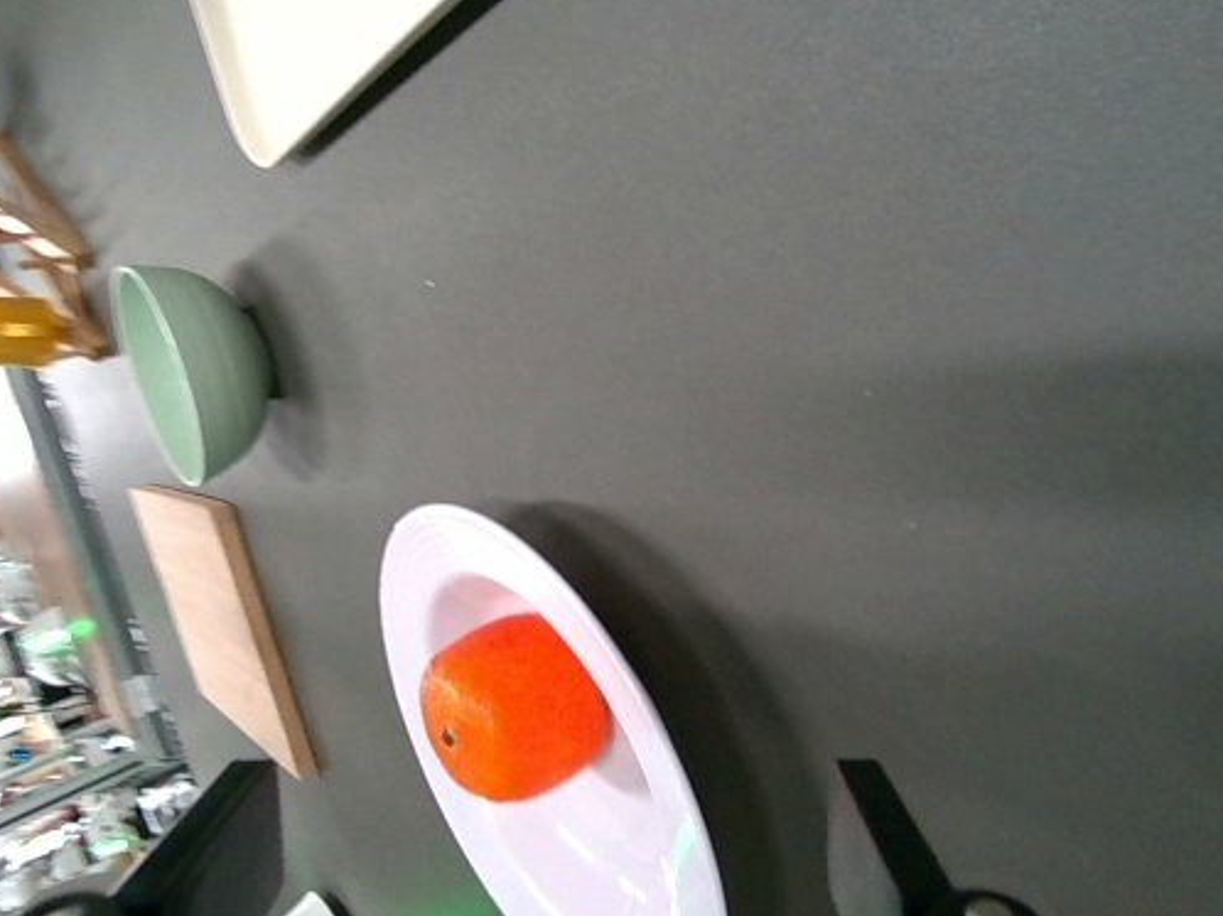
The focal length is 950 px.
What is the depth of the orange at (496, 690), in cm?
34.4
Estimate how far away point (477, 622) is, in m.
0.399
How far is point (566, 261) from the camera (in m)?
0.306
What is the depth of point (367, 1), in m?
0.345
